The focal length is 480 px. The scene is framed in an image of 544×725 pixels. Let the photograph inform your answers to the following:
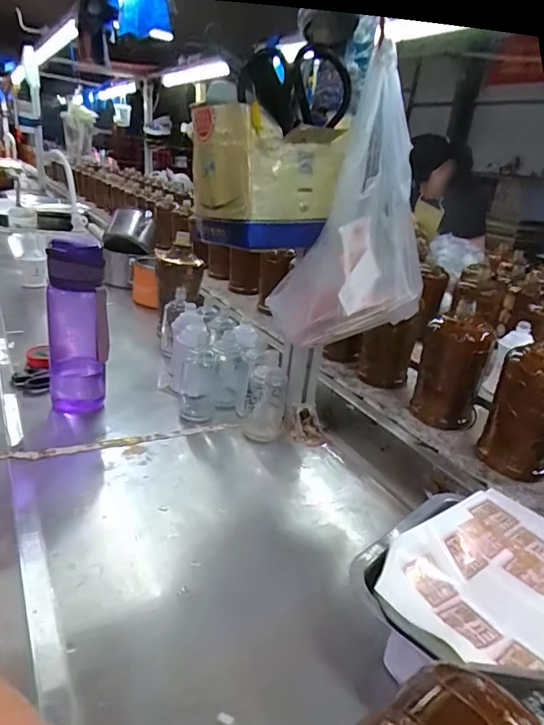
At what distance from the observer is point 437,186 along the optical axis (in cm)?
199.5

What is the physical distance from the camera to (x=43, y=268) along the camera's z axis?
3.623ft

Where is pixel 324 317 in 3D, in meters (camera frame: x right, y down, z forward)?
(0.062, -0.052, 0.559)

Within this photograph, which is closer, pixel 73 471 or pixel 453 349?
pixel 73 471

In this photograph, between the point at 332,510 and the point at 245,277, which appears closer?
the point at 332,510

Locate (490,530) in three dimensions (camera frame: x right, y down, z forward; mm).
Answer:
(204, 156, 446)

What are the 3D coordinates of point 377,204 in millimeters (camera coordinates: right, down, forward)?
(112, -169, 510)

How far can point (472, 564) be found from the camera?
1.330ft

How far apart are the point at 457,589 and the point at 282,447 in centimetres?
31.9

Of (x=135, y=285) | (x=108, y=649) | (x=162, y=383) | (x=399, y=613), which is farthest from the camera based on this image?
(x=135, y=285)

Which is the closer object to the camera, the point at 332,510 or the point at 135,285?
the point at 332,510

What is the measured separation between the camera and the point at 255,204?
0.49 metres

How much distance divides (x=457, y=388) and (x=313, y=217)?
1.098 feet

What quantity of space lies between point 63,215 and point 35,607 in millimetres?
2007

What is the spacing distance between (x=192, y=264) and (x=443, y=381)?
0.49 metres

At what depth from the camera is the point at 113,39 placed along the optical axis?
5.574 ft

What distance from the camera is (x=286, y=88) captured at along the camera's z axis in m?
0.46

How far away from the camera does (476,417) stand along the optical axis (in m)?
0.72

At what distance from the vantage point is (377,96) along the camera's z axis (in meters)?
0.50

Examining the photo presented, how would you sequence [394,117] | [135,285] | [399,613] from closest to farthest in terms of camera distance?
[399,613] < [394,117] < [135,285]

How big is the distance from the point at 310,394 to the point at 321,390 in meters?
0.07

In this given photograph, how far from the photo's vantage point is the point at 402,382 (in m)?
0.82

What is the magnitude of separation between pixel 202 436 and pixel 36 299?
0.74m
